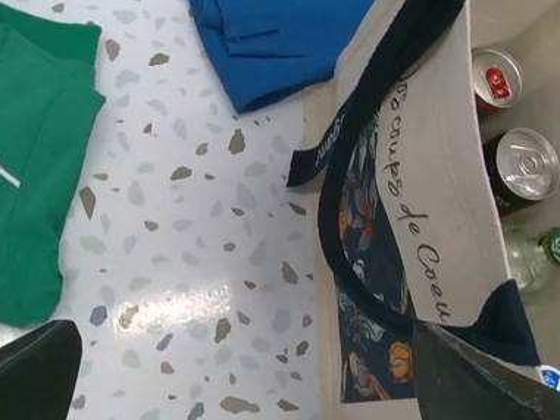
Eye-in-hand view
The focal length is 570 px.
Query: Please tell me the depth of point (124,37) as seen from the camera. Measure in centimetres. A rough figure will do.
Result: 51 cm
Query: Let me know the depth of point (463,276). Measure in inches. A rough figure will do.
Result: 11 in
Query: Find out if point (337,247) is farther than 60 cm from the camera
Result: No
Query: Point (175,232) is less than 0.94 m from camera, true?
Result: Yes
